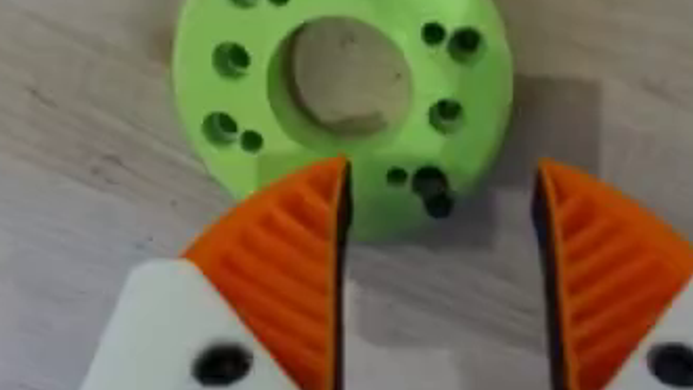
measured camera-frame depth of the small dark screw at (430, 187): 20.9 centimeters
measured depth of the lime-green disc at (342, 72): 22.1 centimeters
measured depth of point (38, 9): 22.9 centimeters
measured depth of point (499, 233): 23.4 centimeters
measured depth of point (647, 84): 21.0 centimeters
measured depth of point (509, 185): 22.7 centimeters
